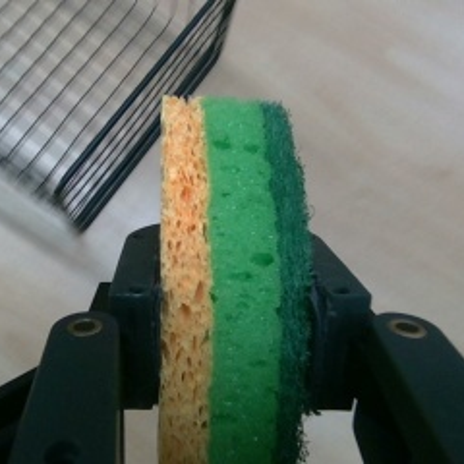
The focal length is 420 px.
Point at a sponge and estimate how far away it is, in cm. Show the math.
Pixel: (236, 248)
Opposite edges: (162, 279), (307, 280)
Size in the image = sqrt((307 - 162)^2 + (280 - 279)^2) = 145 px
Real size: about 2.7 cm
Distance = focal length * real size / size in the image = 420 * 2.7 / 145 = 7.8 cm
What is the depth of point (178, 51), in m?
0.249
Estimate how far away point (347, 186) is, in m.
0.246
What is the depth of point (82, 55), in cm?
25.1
